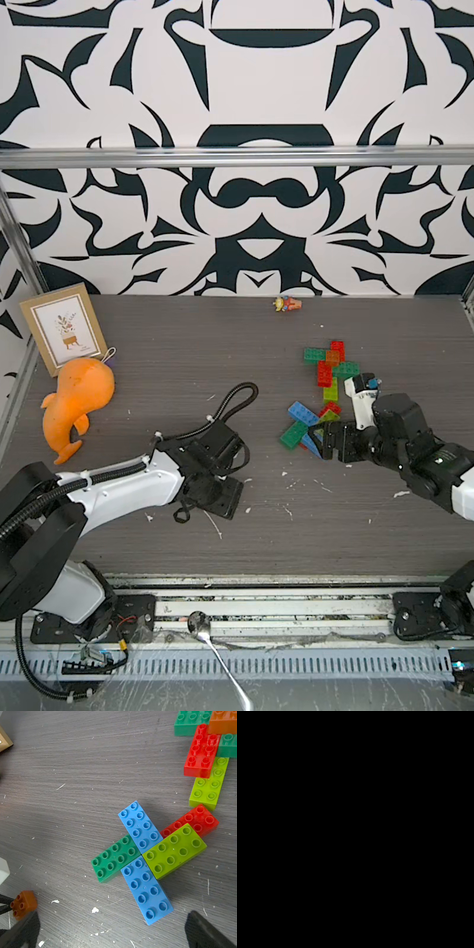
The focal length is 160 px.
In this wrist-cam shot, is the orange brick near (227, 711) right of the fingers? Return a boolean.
true
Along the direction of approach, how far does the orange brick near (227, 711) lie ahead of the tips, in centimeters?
16.1 cm
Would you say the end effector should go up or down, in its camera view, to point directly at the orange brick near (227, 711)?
up
